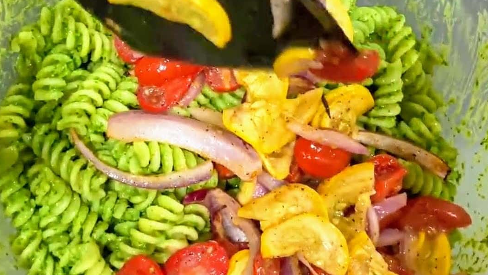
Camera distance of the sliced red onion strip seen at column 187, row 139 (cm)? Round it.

42

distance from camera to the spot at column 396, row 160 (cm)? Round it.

43

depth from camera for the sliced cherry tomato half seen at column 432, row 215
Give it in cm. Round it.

41

